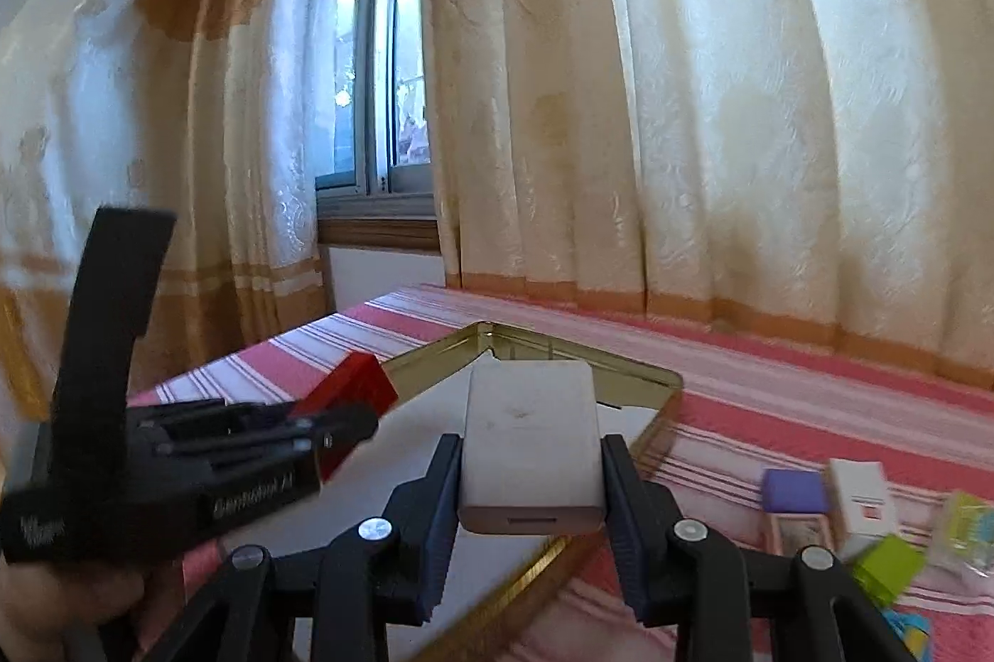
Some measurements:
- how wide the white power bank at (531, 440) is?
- ~35 mm
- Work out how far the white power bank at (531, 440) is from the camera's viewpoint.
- ~110 mm
